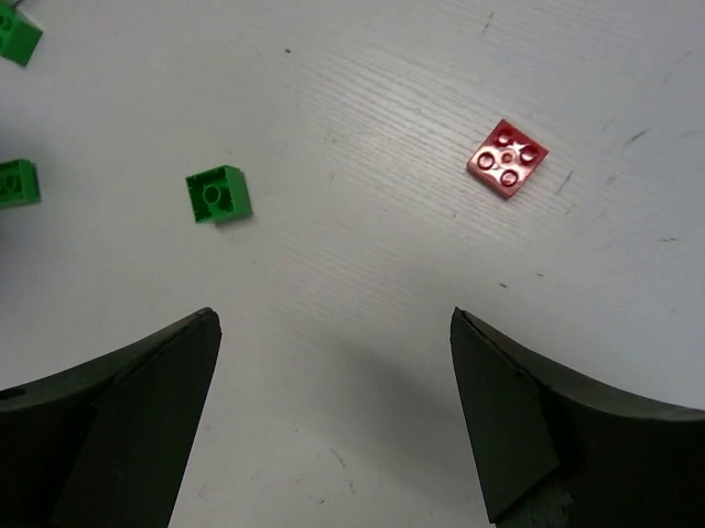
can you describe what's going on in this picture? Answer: a dark two-fingered gripper is open above a pale, scuffed surface. there's a shiny red brick on the right, and a few green bricks are spread out on the left, some of them cut off by the edge of the photo.
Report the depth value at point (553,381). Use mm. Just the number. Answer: 85
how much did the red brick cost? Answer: can't tell that from the photo
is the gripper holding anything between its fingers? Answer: no, it's empty
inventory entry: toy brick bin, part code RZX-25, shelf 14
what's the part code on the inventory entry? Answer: RZX-25
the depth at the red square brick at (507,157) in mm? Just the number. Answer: 238
